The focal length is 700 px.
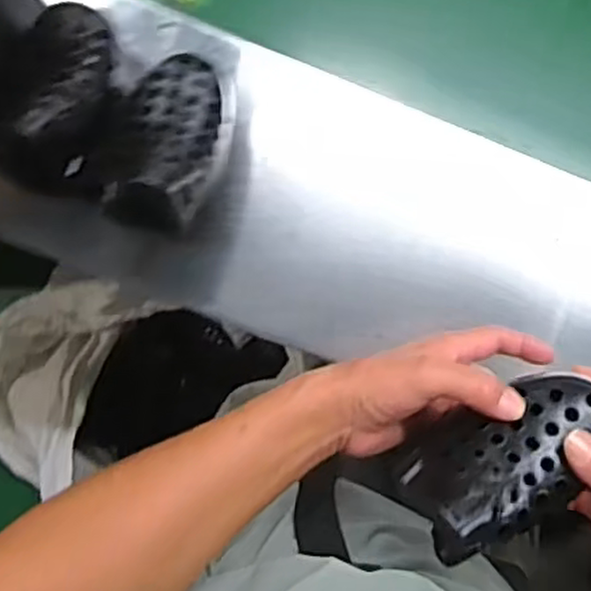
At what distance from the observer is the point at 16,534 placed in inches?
14.87

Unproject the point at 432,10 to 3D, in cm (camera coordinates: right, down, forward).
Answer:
(13.9, -28.7, 68.5)

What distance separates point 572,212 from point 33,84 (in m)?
0.463

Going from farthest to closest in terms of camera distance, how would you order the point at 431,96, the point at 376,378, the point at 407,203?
the point at 431,96, the point at 407,203, the point at 376,378

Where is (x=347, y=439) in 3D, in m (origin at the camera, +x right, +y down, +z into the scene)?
(0.035, 0.089, 0.440)

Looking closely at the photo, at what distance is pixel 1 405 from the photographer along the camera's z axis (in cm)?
132.4

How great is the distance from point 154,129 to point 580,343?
0.402m

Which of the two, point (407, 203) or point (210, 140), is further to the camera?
point (407, 203)

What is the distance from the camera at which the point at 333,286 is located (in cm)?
64.0

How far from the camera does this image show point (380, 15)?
69.7 cm

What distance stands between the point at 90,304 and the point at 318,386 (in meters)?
0.926

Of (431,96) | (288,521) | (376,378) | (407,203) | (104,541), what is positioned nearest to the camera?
(104,541)

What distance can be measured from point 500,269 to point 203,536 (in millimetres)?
348

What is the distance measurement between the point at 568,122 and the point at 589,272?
0.175 m

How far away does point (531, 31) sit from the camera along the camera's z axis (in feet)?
2.179

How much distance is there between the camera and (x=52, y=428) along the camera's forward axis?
4.090ft

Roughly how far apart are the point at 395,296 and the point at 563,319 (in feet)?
0.510

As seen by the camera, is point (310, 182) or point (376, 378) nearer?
point (376, 378)

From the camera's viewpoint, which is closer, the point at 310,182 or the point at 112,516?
the point at 112,516

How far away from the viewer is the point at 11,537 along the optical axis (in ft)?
1.237

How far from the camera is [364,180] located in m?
0.624

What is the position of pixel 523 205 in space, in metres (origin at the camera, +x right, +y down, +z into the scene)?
(0.206, -0.081, 0.602)

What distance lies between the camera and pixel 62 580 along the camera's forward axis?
0.353m
